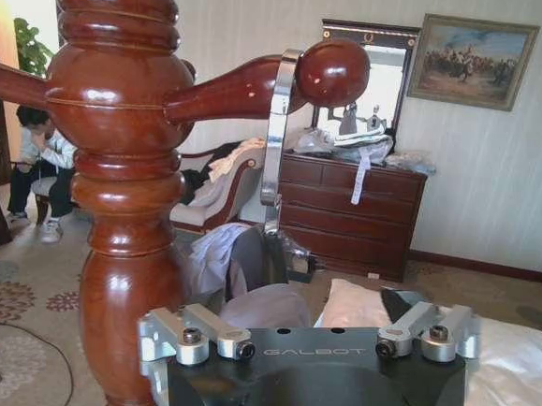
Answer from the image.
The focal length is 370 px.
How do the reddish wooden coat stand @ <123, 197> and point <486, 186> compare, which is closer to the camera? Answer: The reddish wooden coat stand @ <123, 197>
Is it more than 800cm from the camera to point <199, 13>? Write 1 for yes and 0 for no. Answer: 0
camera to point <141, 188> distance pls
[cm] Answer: 23.3cm
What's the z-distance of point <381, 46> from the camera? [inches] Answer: 115.3in
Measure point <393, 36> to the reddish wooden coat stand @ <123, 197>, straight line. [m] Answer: 3.149m
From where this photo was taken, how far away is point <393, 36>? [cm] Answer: 288.8cm
